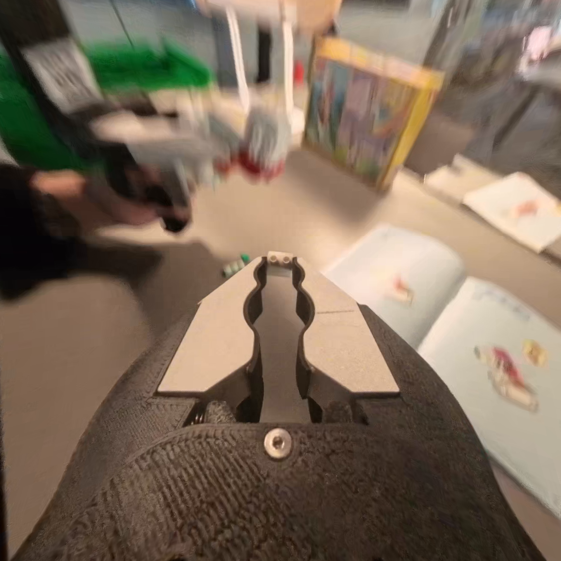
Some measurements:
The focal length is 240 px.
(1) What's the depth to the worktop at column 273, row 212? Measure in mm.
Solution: about 336 millimetres
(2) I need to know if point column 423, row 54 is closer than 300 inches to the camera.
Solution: yes
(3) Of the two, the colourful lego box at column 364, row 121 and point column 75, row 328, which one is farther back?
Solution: the colourful lego box at column 364, row 121
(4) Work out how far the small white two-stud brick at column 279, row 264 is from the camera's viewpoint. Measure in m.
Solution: about 0.142 metres
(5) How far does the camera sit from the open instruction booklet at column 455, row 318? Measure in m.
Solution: about 0.247 metres
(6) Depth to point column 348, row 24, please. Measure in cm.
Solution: about 283.4 centimetres
